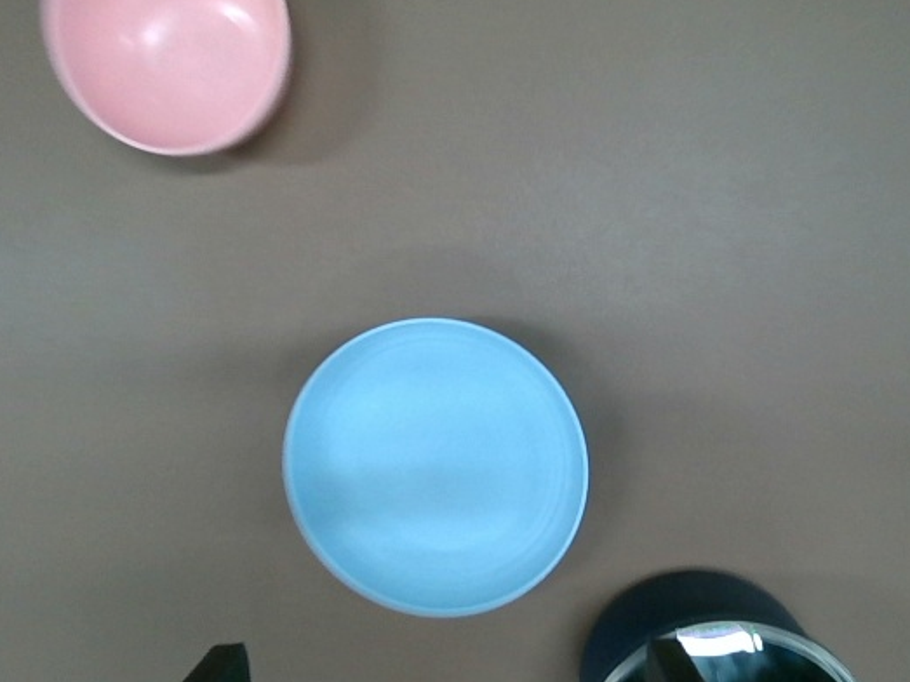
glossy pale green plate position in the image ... not in this picture
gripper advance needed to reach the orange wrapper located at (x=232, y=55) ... not in frame
